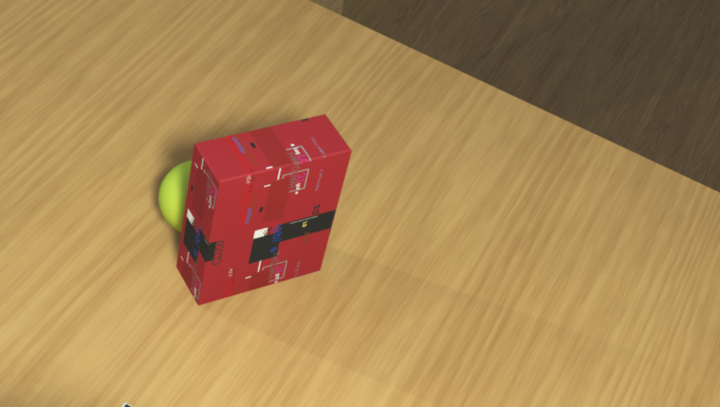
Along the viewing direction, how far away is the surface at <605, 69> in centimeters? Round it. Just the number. 243
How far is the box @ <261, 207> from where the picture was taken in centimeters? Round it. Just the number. 62
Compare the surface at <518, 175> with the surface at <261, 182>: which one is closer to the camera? surface at <261, 182>
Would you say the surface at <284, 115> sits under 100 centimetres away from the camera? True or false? True
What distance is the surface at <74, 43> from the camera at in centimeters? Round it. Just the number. 78
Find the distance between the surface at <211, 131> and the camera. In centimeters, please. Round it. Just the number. 75
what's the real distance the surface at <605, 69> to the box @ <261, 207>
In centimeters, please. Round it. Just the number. 190
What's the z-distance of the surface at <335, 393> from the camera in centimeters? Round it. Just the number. 63
